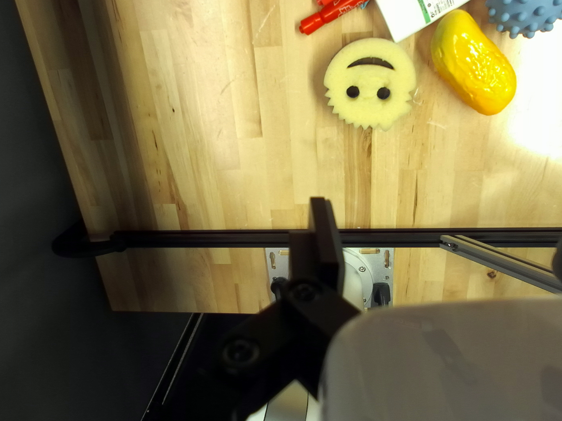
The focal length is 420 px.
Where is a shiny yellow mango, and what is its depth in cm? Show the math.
Location: (474, 68)
Endpoints: (438, 25), (506, 105)
Span in pixels = √((506 − 438)² + (105 − 25)²) = 105 px
Actual span ≈ 11.4 cm
Distance from the camera = focal length × actual span ÷ span in pixels = 420 × 11.4 ÷ 105 = 45.6 cm
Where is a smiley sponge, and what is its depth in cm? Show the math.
Location: (370, 75)
Endpoints: (360, 126), (379, 38)
Span in pixels = √((379 − 360)² + (126 − 38)²) = 90 px
Actual span ≈ 9.5 cm
Distance from the camera = focal length × actual span ÷ span in pixels = 420 × 9.5 ÷ 90 = 44.3 cm
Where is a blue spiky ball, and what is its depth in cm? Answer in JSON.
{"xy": [518, 21], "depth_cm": 40.1}
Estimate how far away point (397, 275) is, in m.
0.613
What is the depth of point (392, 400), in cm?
6.3
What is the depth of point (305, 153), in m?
0.552
